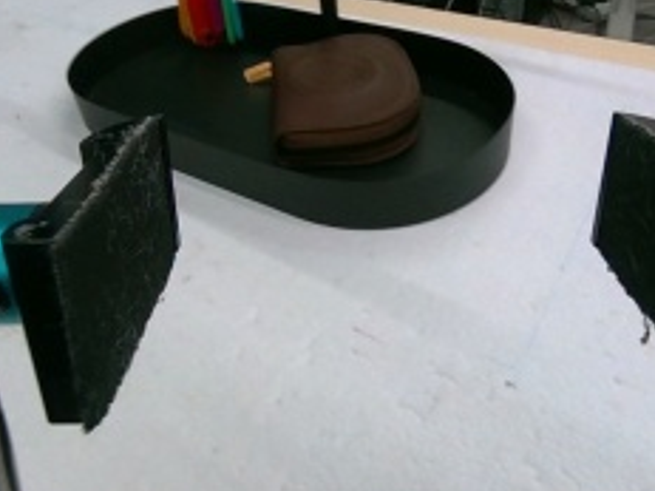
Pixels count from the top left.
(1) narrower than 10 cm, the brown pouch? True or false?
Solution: true
